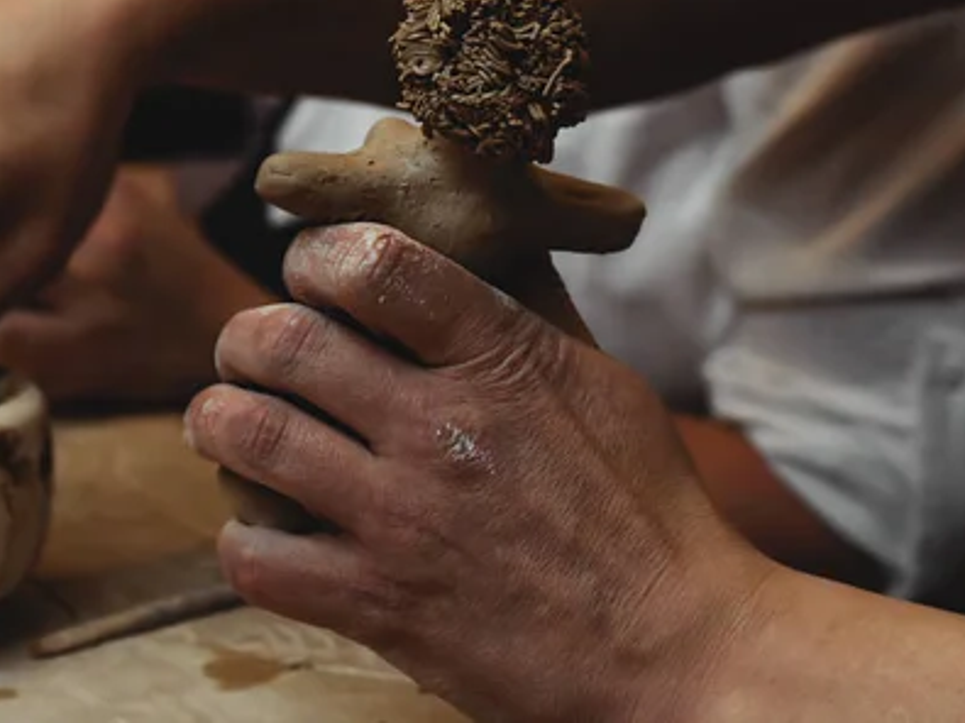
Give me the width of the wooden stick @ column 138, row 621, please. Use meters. 0.008 m
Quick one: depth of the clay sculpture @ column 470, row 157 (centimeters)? 69.1 cm
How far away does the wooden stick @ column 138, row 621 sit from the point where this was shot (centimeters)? 83.1 cm
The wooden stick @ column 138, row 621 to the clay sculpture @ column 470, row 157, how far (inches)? 8.5 in
